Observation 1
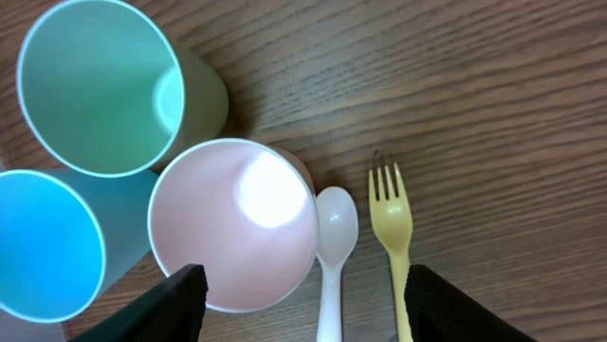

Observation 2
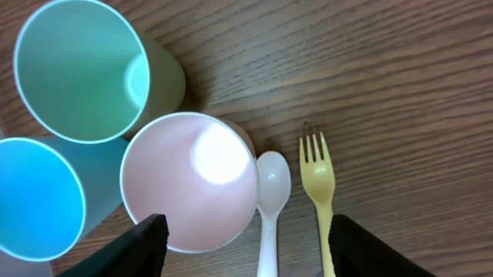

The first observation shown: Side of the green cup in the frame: left.
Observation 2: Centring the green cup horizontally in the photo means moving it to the right.
